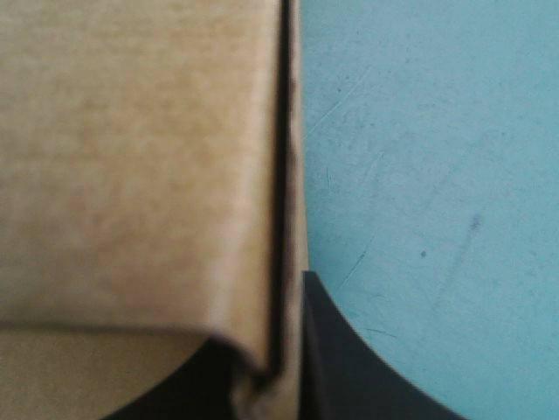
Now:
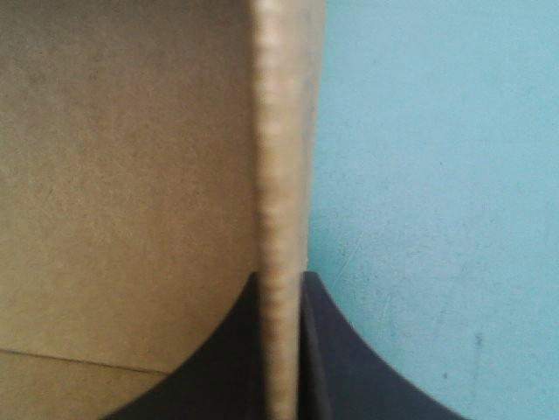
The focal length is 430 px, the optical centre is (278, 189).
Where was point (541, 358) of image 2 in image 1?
[541, 257]
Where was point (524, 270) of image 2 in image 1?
[556, 154]
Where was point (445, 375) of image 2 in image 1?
[422, 254]
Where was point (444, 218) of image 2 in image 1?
[479, 68]
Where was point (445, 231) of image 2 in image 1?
[476, 86]
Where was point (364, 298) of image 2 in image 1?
[351, 148]
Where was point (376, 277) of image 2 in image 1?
[373, 126]
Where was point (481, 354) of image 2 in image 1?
[473, 239]
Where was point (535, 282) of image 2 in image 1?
out of view
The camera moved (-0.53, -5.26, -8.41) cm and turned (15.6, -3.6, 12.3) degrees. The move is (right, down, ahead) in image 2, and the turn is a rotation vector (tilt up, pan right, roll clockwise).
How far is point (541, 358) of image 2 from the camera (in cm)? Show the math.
Match in image 1: (541, 257)
Lens distortion: small
Without the rotation = (541, 257) rotated by (-15.6, 3.6, -12.3) degrees = (622, 321)
Parallax in x = 622 - 541 = 81 px
Pixels from centre = 622 - 278 = 344 px
Depth = (focal length · move right - pixels from centre · move ahead) / parallax = (430 · (-0.53) - 344 · (-8.41)) / 81 = (-227.9 - (-2893.04)) / 81 = 2665.14 / 81 = 32.9 cm
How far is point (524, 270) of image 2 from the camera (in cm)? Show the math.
Match in image 1: (556, 154)
Lens distortion: small
Without the rotation = (556, 154) rotated by (-15.6, 3.6, -12.3) degrees = (593, 208)
Parallax in x = 593 - 524 = 69 px
Pixels from centre = 593 - 278 = 315 px
Depth = (focal length · move right - pixels from centre · move ahead) / parallax = (430 · (-0.53) - 315 · (-8.41)) / 69 = (-227.9 - (-2649.15)) / 69 = 2421.25 / 69 = 35.1 cm
